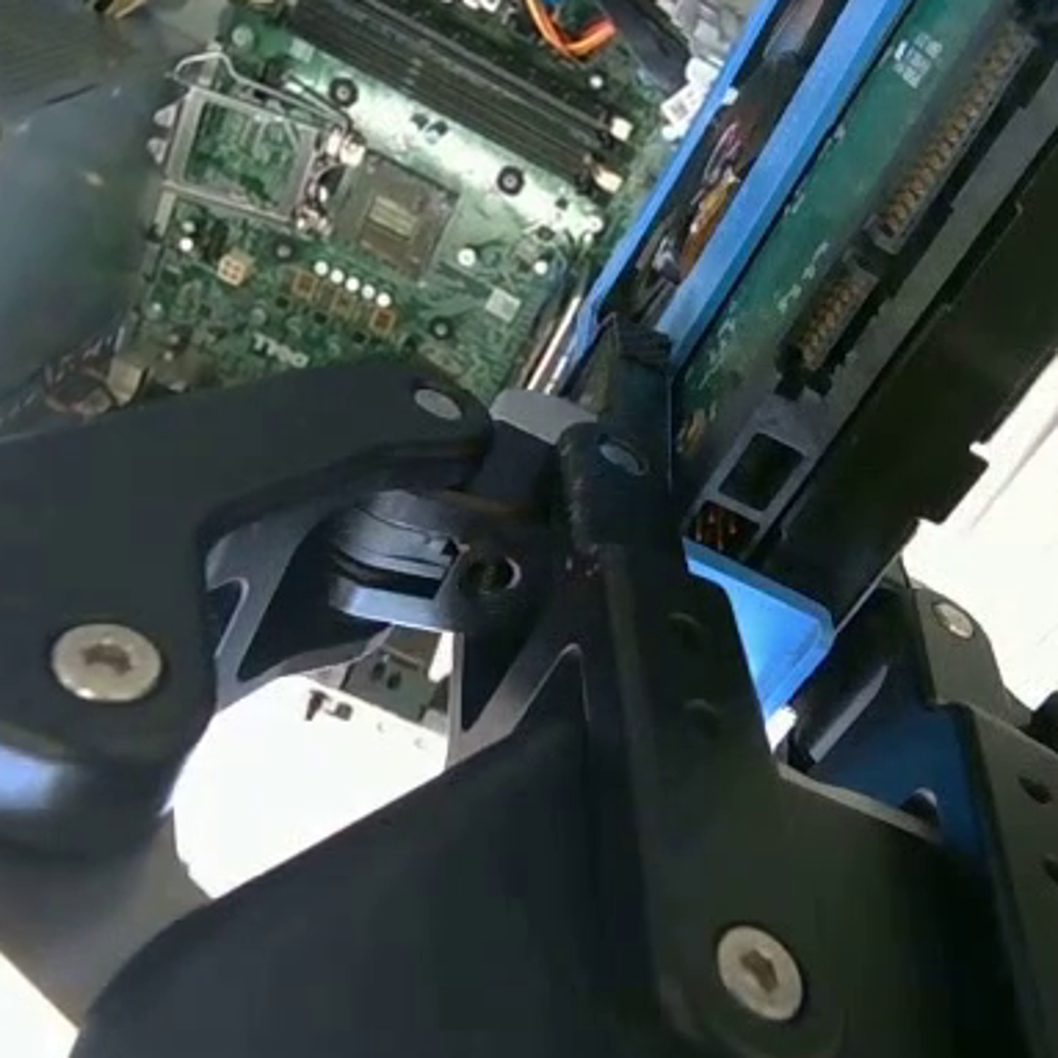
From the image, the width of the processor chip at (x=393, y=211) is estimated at 4.2 centimetres.
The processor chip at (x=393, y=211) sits 46.4 centimetres from the camera.
